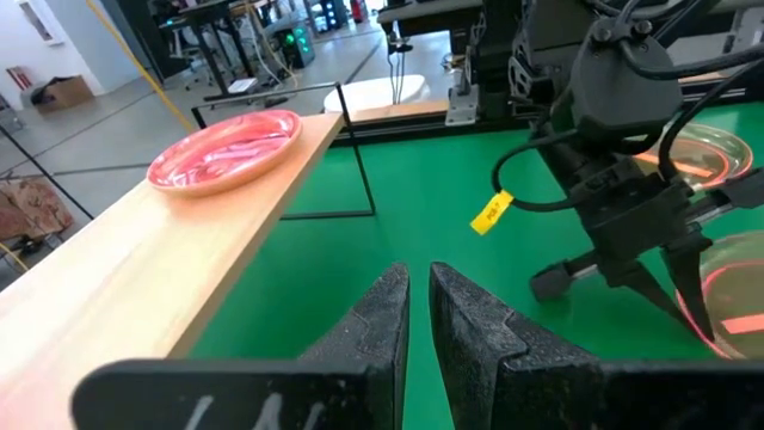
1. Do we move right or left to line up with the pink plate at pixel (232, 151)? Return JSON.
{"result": "left"}
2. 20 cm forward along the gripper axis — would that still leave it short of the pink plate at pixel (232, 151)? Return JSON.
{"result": true}
